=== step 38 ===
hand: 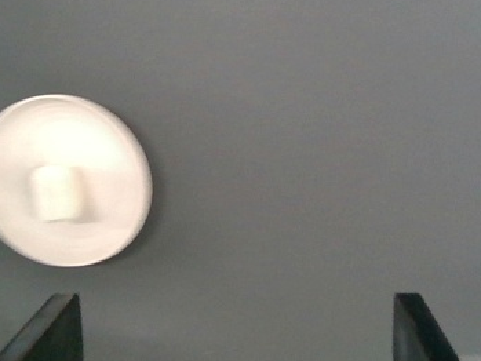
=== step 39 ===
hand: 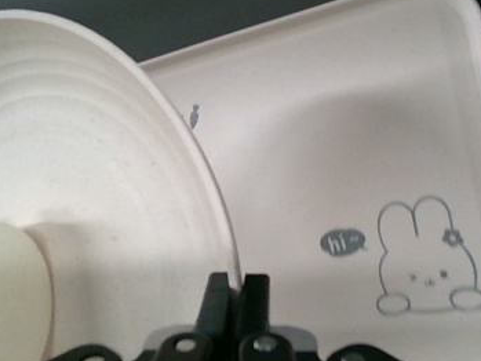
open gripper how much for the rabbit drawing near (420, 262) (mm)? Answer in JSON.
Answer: {"result_mm": 47}
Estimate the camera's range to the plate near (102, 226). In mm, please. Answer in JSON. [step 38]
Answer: {"result_mm": 609}
